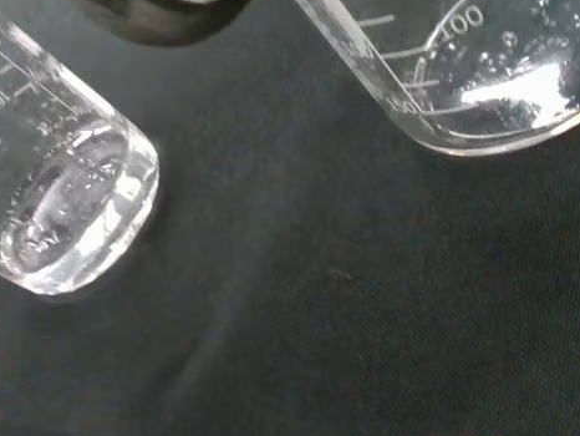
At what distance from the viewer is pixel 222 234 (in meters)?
0.21

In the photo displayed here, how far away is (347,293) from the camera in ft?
0.56

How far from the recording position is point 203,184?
0.23m

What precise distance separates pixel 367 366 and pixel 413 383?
12 millimetres

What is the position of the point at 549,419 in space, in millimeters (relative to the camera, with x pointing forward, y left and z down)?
(128, -44, 34)

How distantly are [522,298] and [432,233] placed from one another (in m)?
0.03

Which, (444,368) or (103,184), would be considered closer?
(444,368)

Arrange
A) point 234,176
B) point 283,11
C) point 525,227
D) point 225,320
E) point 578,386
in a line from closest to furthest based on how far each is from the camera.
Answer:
point 578,386, point 525,227, point 225,320, point 234,176, point 283,11

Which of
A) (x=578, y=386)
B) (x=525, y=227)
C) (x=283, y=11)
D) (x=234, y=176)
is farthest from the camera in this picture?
(x=283, y=11)

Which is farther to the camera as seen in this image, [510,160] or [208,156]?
[208,156]

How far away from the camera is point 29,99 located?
20.3 cm

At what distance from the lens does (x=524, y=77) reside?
0.15m

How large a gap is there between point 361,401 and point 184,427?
48 mm

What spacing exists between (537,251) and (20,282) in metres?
0.15

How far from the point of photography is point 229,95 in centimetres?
24.3

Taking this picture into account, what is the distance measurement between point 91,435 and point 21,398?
39 mm

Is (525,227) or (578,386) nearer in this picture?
(578,386)

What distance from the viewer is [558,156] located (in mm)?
156

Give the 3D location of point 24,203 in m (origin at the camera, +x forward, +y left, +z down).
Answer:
(0.212, 0.074, -0.004)

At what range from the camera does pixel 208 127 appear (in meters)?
0.24

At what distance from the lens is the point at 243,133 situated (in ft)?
0.74

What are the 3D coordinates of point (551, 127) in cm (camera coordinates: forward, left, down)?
(15.3, -5.1, -1.8)

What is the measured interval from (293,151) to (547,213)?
0.08m
